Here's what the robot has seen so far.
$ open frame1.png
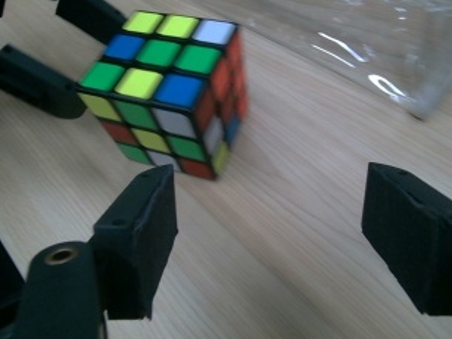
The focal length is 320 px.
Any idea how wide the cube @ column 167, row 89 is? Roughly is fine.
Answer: 8 cm
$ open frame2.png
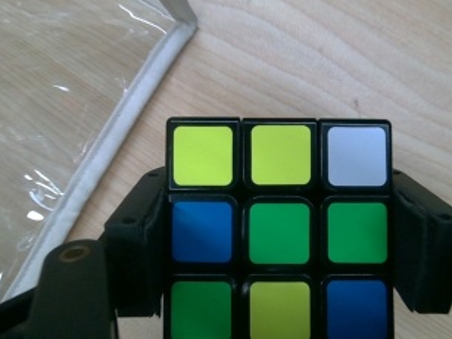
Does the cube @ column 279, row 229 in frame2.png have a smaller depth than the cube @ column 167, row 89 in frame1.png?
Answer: Yes
